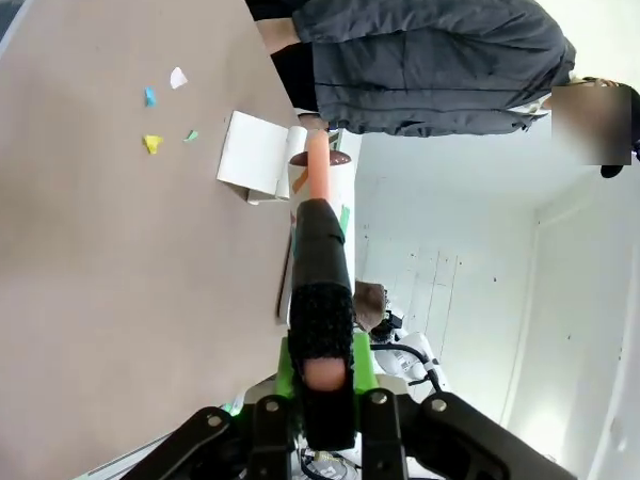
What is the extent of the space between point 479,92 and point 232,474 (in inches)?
35.55

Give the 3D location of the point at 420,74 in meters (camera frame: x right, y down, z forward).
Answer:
(0.222, -0.372, 0.787)

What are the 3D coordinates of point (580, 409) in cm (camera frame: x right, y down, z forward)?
(194.1, 122.9, 220.4)

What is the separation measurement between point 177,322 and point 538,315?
3991mm

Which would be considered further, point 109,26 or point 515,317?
point 515,317

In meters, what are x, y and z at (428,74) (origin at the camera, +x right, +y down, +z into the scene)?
(0.239, -0.372, 0.785)

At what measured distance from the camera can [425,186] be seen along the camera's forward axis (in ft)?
14.246

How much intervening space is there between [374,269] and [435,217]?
917mm

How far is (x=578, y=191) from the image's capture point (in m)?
3.080

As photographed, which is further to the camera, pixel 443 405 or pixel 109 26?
pixel 109 26

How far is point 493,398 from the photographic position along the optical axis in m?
3.677

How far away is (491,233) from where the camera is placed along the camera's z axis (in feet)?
13.410

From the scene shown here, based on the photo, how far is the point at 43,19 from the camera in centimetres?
18.4

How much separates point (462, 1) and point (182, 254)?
2.295 ft

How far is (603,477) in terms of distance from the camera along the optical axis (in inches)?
63.02

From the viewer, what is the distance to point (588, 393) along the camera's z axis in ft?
7.161

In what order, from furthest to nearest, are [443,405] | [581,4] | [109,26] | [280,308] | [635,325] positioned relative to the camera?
[635,325], [581,4], [280,308], [109,26], [443,405]

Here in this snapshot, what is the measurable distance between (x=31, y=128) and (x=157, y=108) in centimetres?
15.4

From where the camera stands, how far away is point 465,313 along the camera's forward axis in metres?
3.946

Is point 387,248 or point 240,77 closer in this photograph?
point 240,77

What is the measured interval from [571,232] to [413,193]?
1.813 m

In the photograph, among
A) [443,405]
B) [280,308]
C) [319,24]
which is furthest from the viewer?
[280,308]

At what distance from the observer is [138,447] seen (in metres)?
0.373
